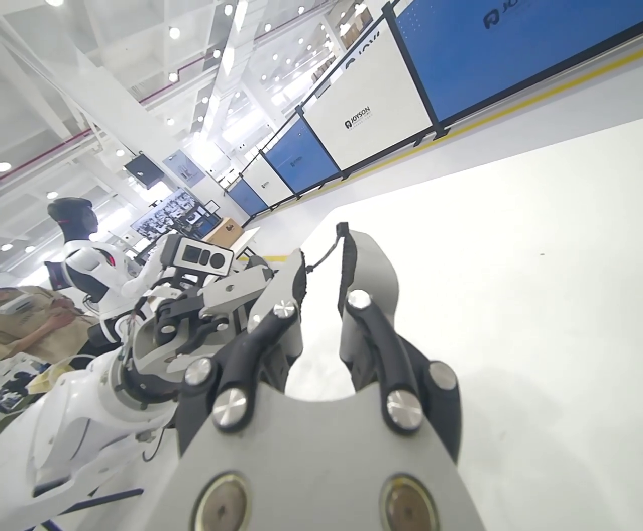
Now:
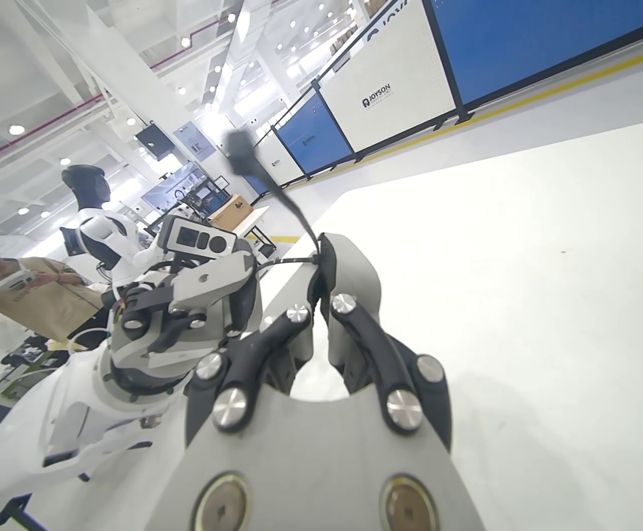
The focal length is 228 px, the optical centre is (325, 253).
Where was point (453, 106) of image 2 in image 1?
[430, 124]
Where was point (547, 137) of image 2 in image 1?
[520, 146]
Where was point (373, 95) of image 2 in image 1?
[354, 117]
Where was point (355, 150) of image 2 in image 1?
[342, 168]
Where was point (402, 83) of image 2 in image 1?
[381, 105]
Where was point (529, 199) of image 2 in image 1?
[510, 205]
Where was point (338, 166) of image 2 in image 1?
[326, 184]
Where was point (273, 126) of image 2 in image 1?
[261, 150]
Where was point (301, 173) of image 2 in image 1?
[291, 192]
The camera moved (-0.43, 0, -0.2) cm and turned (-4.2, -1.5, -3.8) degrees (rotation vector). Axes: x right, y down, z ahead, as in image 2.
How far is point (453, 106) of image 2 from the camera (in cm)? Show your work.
Match in image 1: (430, 124)
Lens distortion: small
With the camera's turn undone = (430, 124) rotated by (4.2, 1.5, 3.8) degrees = (452, 107)
Shift in x = 452 - 453 = -1 px, too small to triangulate
Depth ≈ 206.2 cm
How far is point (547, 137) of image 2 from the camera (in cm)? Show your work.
Match in image 1: (520, 146)
Lens distortion: small
With the camera's turn undone = (520, 146) rotated by (4.2, 1.5, 3.8) degrees = (546, 136)
Shift in x = 546 - 547 = -1 px, too small to triangulate
Depth ≈ 128.7 cm
